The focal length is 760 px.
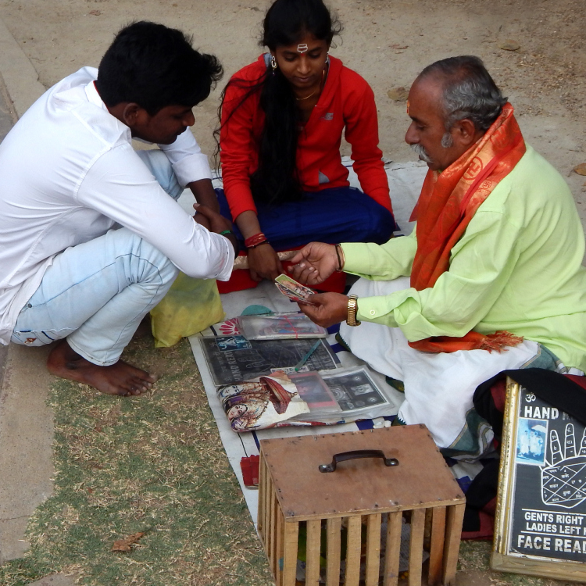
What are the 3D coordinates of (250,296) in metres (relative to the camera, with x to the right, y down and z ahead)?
(-0.21, 0.02, 3.70)

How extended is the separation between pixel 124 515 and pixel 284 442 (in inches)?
25.4

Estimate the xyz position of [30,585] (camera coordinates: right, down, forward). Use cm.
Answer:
(-78, 87, 226)

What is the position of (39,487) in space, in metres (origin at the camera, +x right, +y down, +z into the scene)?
(-0.86, 0.66, 2.59)

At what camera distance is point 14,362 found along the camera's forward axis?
10.2 feet

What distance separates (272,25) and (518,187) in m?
1.29

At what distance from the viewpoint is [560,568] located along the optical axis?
2.30 meters

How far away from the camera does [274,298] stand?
370 centimetres

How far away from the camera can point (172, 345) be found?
332 cm

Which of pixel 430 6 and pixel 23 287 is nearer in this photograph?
pixel 23 287

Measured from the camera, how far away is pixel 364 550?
2346 millimetres

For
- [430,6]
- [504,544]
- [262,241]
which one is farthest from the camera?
[430,6]

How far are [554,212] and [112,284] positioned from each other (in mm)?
1575

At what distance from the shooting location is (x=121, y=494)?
8.46 feet

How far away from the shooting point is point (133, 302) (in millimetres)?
2860

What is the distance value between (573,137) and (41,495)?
4041mm

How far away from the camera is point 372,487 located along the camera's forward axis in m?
2.13

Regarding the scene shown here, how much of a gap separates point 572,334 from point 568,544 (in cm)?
74

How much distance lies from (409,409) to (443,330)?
0.34 meters

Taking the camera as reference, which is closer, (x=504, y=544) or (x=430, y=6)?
(x=504, y=544)

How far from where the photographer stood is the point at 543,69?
6005mm

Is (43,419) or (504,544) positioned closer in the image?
(504,544)

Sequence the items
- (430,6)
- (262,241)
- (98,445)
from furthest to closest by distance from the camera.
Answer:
(430,6)
(262,241)
(98,445)
